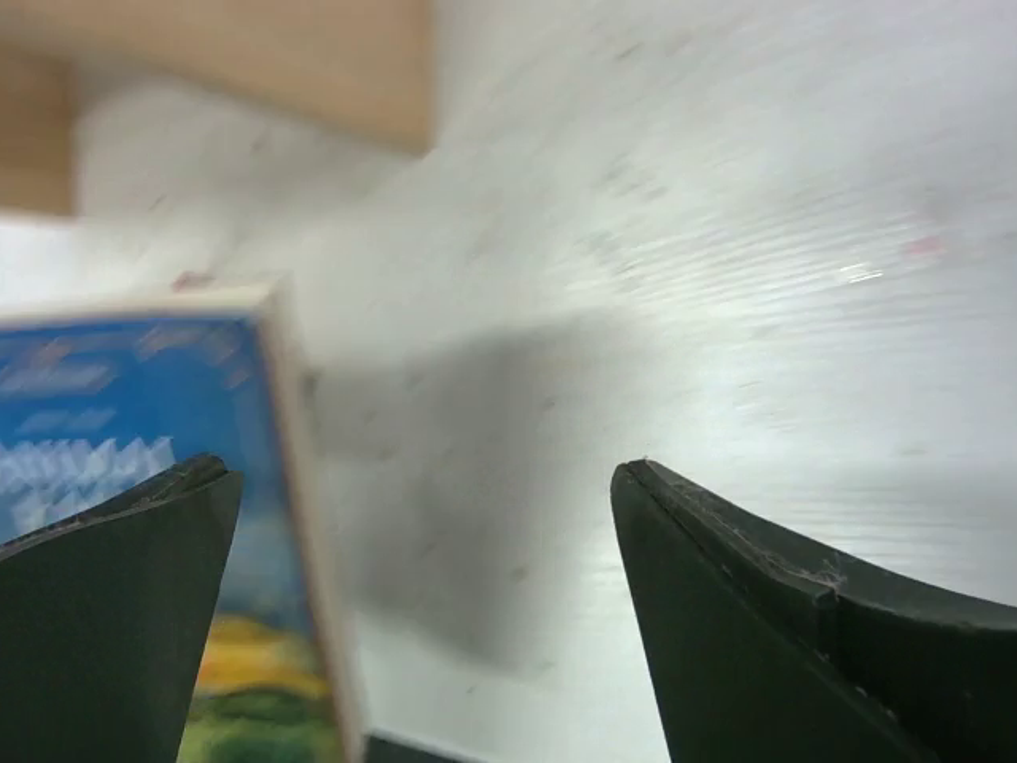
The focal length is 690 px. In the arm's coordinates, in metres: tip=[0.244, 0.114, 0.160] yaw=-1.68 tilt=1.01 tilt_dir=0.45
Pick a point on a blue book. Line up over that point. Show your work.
Blue book: at (40, 406)
Spot straight below the gripper: (686, 406)
Offset right in the image: about -0.138 m
Offset up in the image: about 0.005 m
Image right, in the arm's axes = (cos(yaw), sin(yaw)) = (cos(-1.68), sin(-1.68)) = (-0.109, -0.994)
Image up, in the arm's axes = (-sin(yaw), cos(yaw)) = (0.994, -0.109)
Move = offset right * image right + offset up * image up = -0.138 * (-0.109, -0.994) + 0.005 * (0.994, -0.109) = (0.020, 0.137) m
Goal = tip + move = (0.244, 0.114) + (0.020, 0.137) = (0.264, 0.251) m
Length of the move = sqrt(0.020^2 + 0.137^2) = 0.138 m
Lined up to begin with (within 0.02 m)? 0.138 >= 0.02, so no
